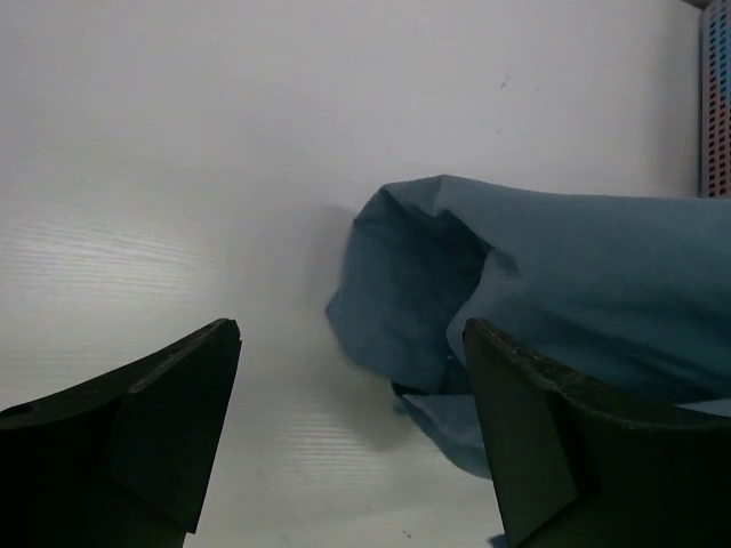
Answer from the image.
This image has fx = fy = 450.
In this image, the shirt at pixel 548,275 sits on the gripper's right.
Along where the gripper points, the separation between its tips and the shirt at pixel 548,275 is 61 mm.
